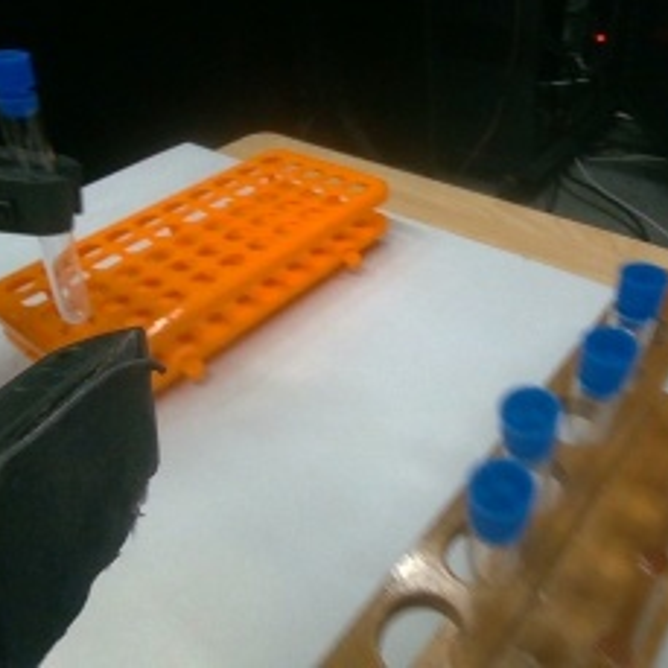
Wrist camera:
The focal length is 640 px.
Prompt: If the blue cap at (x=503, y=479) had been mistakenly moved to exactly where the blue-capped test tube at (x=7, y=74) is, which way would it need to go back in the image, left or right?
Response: right

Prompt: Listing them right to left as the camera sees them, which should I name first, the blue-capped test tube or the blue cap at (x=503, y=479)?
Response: the blue cap

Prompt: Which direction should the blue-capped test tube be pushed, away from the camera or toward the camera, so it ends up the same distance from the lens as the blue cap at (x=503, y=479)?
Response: toward the camera

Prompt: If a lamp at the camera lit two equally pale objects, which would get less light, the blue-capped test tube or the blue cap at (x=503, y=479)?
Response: the blue-capped test tube

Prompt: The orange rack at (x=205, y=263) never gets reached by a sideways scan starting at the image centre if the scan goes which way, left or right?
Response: right

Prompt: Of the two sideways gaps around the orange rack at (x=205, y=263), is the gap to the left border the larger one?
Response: no

